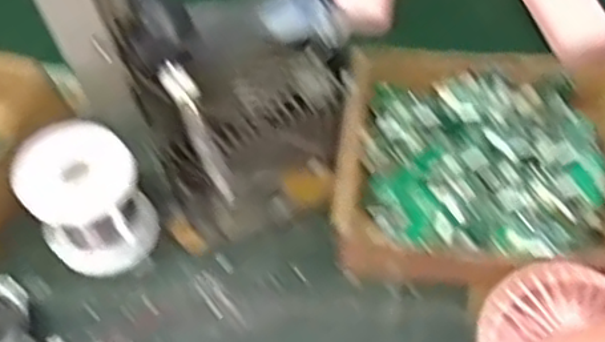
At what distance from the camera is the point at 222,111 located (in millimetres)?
471

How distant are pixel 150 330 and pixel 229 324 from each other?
47mm

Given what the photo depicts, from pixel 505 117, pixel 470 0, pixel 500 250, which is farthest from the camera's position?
pixel 470 0

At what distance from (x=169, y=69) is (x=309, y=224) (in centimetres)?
16.1

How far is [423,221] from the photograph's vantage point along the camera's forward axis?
0.467m

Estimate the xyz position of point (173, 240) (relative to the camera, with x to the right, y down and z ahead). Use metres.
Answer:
(-0.081, 0.043, 0.509)

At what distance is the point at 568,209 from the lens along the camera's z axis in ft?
1.524

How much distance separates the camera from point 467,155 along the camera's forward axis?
0.488 meters

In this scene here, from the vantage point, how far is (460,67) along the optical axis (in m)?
0.508

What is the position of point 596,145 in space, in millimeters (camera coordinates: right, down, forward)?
(181, -16, 486)

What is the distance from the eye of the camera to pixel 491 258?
0.438 m

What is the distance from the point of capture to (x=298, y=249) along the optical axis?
494mm

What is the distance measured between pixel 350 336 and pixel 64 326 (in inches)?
6.72

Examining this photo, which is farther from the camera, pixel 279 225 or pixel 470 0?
pixel 470 0

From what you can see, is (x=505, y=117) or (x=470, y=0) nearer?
(x=505, y=117)

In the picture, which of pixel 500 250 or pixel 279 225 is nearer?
pixel 500 250

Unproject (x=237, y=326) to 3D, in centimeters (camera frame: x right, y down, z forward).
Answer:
(-3.8, 9.2, 47.8)

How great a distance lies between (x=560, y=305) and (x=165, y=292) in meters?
0.232

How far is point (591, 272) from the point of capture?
16.71 inches

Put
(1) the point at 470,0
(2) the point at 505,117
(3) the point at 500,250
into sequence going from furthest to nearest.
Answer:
(1) the point at 470,0 > (2) the point at 505,117 > (3) the point at 500,250

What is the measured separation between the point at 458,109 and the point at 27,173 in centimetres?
26.3

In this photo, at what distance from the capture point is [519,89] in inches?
19.81

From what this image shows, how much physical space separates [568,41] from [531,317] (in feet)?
0.748
